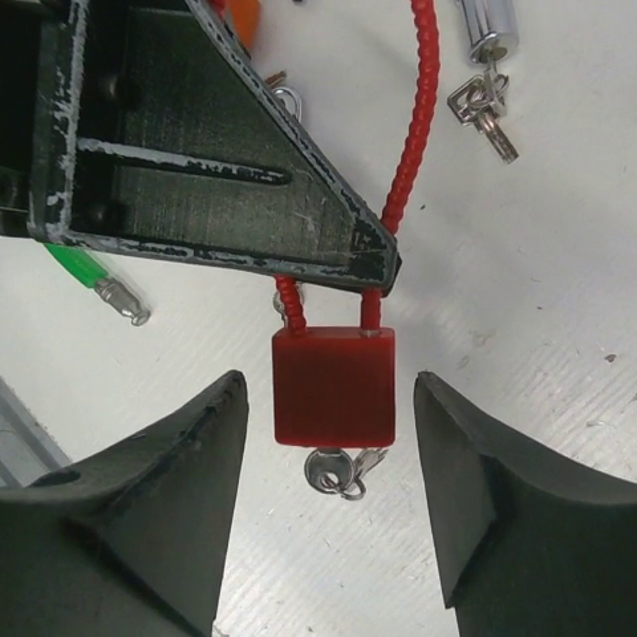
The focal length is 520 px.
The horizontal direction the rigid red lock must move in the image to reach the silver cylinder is right.
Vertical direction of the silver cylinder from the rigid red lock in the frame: up
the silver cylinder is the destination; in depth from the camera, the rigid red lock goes farther
